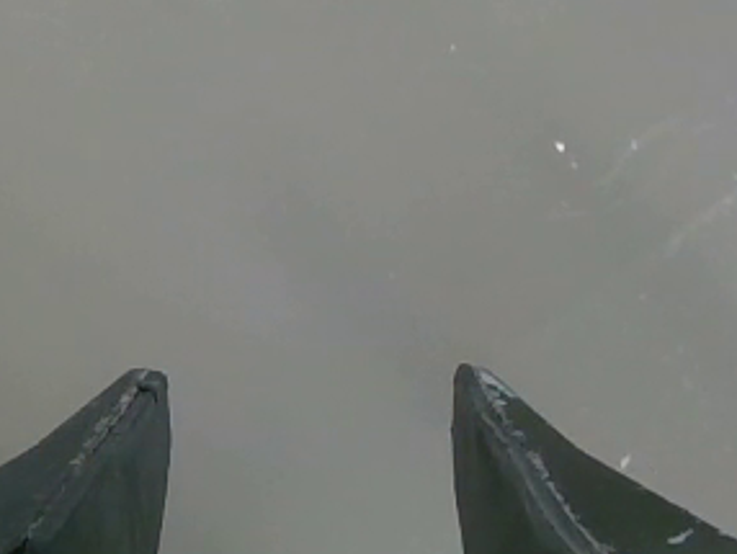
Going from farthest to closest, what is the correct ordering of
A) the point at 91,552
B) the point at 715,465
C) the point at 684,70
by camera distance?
1. the point at 684,70
2. the point at 715,465
3. the point at 91,552

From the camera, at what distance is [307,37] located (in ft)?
1.03

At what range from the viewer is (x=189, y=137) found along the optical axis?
1.017 feet

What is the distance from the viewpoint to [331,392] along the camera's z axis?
29.2 centimetres

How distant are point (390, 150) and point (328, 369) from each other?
6.9cm

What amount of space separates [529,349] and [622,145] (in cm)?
6.7

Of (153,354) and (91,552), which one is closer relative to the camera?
(91,552)

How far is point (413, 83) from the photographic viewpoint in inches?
12.18

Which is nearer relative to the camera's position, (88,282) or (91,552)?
(91,552)

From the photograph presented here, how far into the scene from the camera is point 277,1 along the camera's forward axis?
1.041 feet

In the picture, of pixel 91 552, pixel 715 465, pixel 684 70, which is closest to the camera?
pixel 91 552

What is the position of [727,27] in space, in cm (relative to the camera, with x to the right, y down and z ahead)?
(10.7, -7.5, 30.7)

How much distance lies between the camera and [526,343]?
29.2cm

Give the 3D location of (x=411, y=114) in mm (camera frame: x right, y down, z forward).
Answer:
(13, -49, 307)

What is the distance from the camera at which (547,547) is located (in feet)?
0.29

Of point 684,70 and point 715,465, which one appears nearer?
point 715,465

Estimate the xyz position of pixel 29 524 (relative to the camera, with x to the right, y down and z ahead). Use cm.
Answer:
(-3.0, 2.2, 8.7)

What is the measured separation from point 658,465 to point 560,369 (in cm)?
3.7

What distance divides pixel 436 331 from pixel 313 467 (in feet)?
0.17

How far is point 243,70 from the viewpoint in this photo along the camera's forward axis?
313 millimetres

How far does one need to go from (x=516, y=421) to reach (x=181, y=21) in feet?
0.76

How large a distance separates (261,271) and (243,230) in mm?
14

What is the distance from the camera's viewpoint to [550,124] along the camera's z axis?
0.998 ft
